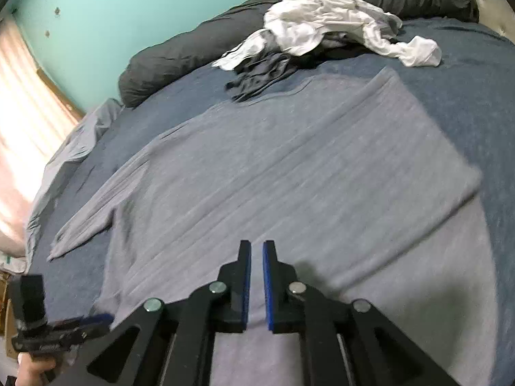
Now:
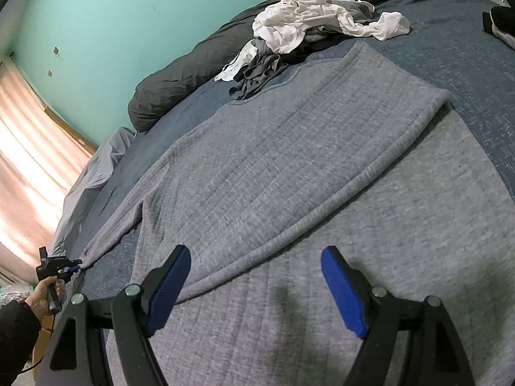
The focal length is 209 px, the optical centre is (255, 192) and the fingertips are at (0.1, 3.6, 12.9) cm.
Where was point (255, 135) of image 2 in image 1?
[247, 160]
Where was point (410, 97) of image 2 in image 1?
[438, 169]
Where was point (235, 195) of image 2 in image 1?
[215, 239]
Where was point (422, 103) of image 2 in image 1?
[450, 185]
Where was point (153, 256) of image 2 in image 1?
[124, 276]
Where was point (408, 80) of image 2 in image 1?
[439, 144]
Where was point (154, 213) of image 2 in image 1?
[126, 225]
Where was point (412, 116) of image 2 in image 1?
[436, 199]
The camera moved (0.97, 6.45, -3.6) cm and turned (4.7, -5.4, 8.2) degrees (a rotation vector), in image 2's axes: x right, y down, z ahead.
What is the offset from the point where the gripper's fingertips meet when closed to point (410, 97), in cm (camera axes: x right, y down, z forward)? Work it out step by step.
Match in image 1: (438, 169)
Lens distortion: too large to triangulate
Depth ≈ 15.2 cm
Right of the camera ≈ 15.7 cm
Down from the camera ≈ -9.7 cm
From the fingertips = (right, down, depth) - fingertips = (15.7, -9.7, 15.2) - (0.1, 3.6, 12.9) = (15.6, -13.3, 2.3) cm
If I closed now, would that point be between the fingertips? no
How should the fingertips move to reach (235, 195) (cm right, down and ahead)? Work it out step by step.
Match in image 1: (215, 239)
Lens distortion: small
With the camera's turn undone = (215, 239) rotated by (-4.7, 5.4, -8.2) degrees = (243, 261)
Shift in y = 261 - 195 = 66 px
Pixels from centre = 261 - 192 = 69 px
Depth = (focal length · move down - pixels from centre · move ahead) / shift = (209 · 6.45 - 69 · (-3.6)) / 66 = (1348.05 - (-248.4)) / 66 = 1596.45 / 66 = 24.2 cm
Right of the camera = (x - centre x) · depth / focal length = (235 - 255) · 24.2 / 209 = -2.3 cm
Down from the camera = (y - centre y) · depth / focal length = (195 - 192) · 24.2 / 209 = 0.3 cm
From the fingertips = (right, down, depth) - fingertips = (-2.3, 0.3, 24.2) - (0.1, 3.6, 12.9) = (-2.4, -3.3, 11.3) cm
If I closed now, would that point be between the fingertips? no
